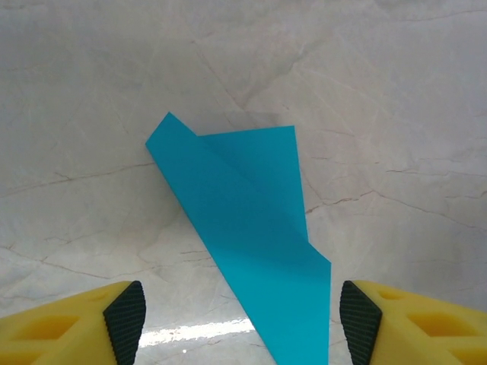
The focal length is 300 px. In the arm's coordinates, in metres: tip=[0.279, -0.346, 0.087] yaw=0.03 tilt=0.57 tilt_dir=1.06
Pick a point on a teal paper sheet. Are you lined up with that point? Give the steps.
Teal paper sheet: at (236, 182)
Where the gripper would land: (200, 254)
Offset right in the image ~ 0.016 m
Offset up in the image ~ 0.038 m
Image right, in the arm's axes = (cos(yaw), sin(yaw)) = (cos(0.03), sin(0.03)) = (1.000, 0.030)
Image up, in the arm's axes = (-sin(yaw), cos(yaw)) = (-0.030, 1.000)
Move = offset right * image right + offset up * image up = 0.016 * (1.000, 0.030) + 0.038 * (-0.030, 1.000) = (0.015, 0.038) m
Goal = tip + move = (0.279, -0.346) + (0.015, 0.038) = (0.294, -0.308) m
Distance to move = sqrt(0.015**2 + 0.038**2) = 0.041 m
Lined up (within 0.02 m)? 0.041 >= 0.02, so no
